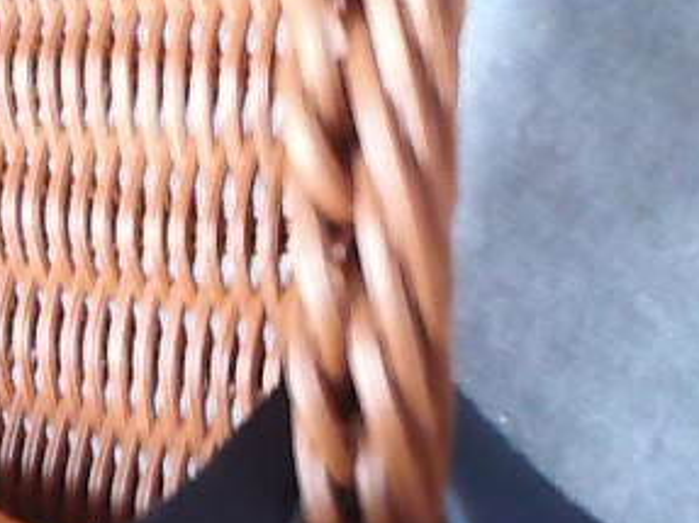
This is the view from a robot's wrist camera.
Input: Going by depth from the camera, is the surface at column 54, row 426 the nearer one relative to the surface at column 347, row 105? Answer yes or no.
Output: no
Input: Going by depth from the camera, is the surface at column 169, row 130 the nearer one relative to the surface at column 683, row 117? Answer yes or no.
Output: yes
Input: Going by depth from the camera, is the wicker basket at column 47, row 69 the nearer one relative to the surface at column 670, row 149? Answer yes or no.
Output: yes
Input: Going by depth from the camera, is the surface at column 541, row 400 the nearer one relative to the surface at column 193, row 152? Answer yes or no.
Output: no
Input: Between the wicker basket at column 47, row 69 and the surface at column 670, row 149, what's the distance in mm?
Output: I get 165 millimetres.
